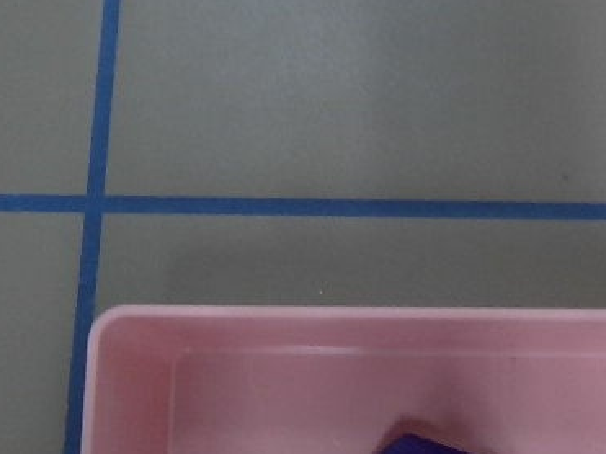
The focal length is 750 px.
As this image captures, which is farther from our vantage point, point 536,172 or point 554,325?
point 536,172

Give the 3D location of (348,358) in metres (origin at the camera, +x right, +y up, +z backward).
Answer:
(0.024, -0.070, -0.398)

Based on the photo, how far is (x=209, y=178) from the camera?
429 mm

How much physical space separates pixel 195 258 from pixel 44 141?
4.39 inches

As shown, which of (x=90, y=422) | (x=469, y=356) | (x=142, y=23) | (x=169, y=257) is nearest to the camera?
(x=90, y=422)

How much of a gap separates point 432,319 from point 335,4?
0.225m

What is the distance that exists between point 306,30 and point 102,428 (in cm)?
25.3

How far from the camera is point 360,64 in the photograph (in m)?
0.438

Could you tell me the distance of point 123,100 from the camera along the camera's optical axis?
44.3 centimetres

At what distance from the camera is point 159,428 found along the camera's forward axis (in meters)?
0.380

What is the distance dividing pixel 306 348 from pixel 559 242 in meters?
0.150

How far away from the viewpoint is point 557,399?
0.387m

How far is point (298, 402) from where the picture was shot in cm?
39.4

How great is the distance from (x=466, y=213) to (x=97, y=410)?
220mm

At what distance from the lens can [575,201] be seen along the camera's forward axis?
41.3 centimetres

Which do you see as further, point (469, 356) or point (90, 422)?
point (469, 356)

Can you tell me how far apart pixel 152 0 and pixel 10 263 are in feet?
0.566

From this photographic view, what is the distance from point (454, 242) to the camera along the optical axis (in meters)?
0.412

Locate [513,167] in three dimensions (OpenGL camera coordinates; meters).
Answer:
(0.118, 0.034, -0.419)

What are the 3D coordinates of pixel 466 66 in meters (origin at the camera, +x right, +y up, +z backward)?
(0.094, 0.093, -0.434)

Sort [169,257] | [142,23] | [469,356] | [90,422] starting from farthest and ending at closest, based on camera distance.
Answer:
[142,23]
[169,257]
[469,356]
[90,422]

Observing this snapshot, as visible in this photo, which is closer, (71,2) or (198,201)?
(198,201)

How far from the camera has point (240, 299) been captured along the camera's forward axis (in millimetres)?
413
